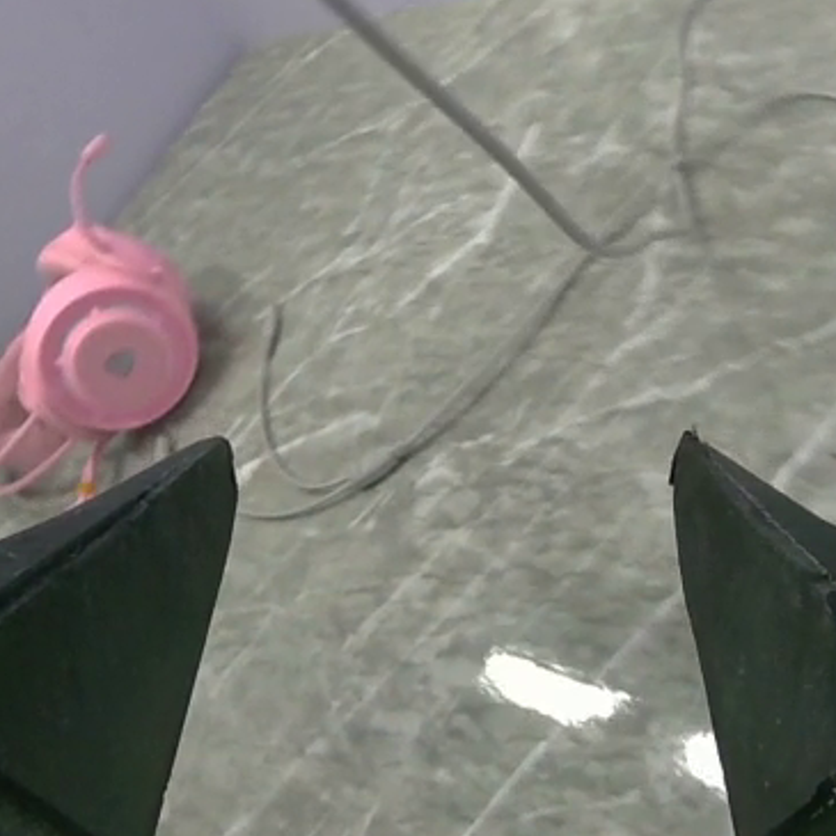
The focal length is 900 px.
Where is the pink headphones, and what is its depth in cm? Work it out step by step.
Pixel: (104, 360)
Endpoints: (36, 310), (190, 380)
Apparent span = sqrt((190 - 36)^2 + (380 - 310)^2) = 169 px
True span: about 10.1 cm
Distance from the camera = focal length * true span / apparent span = 900 * 10.1 / 169 = 53.8 cm
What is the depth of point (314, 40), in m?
0.863
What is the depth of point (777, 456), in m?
0.355
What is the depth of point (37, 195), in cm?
81.4
